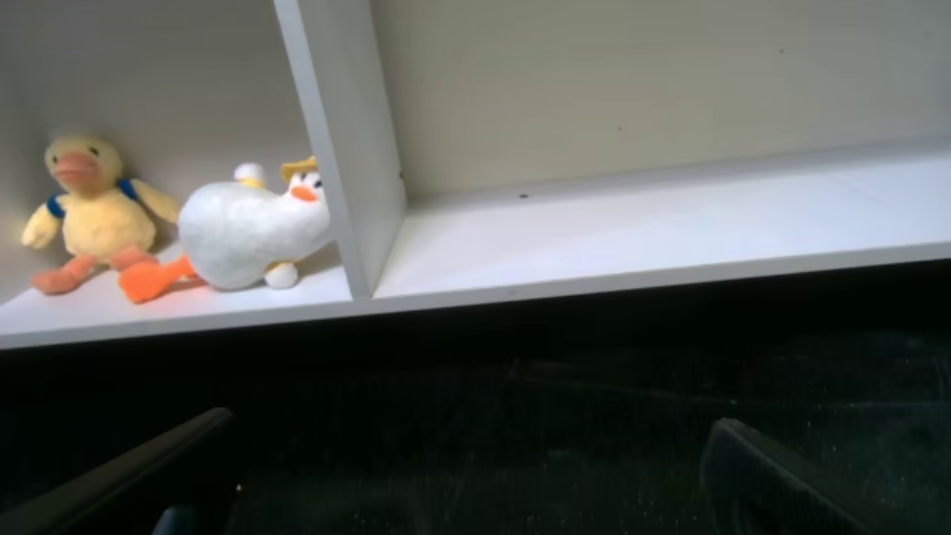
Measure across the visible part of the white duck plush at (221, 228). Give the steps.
Physical span ~ 7.5 cm
Edges: (217, 183), (228, 288)
Span in pixels = sqrt((228 - 217)**2 + (288 - 183)**2) = 106 px
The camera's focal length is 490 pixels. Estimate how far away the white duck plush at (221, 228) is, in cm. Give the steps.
Depth = focal length * physical span / span in pixels = 490 * 7.5 / 106 = 34.7 cm
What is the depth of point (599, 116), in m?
0.437
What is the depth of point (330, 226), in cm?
33.4
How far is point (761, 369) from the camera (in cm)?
33.8
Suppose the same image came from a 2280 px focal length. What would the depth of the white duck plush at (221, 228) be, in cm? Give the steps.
Depth = focal length * physical span / span in pixels = 2280 * 7.5 / 106 = 161.3 cm
